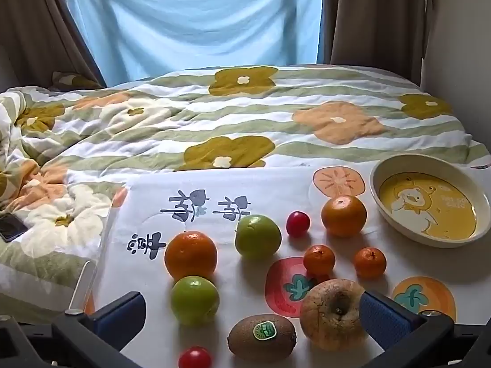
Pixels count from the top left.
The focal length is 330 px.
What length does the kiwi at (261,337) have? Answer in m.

0.066 m

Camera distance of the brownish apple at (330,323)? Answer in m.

0.280 m

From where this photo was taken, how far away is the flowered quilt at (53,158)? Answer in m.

0.976 m

